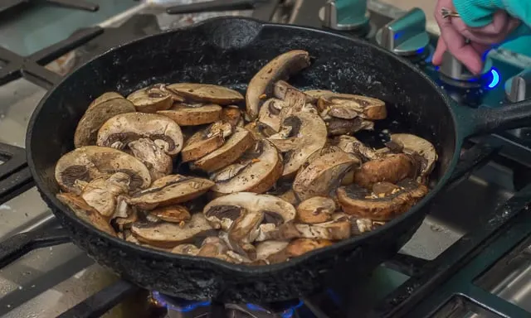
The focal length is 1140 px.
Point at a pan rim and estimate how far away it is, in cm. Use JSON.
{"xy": [218, 262], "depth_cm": 64.1}
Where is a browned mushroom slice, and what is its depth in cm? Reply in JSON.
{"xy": [99, 167], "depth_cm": 79.7}
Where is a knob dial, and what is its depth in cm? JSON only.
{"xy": [405, 34], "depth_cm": 92.8}
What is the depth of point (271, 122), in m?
0.86
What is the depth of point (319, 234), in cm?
69.7
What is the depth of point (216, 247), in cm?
70.1
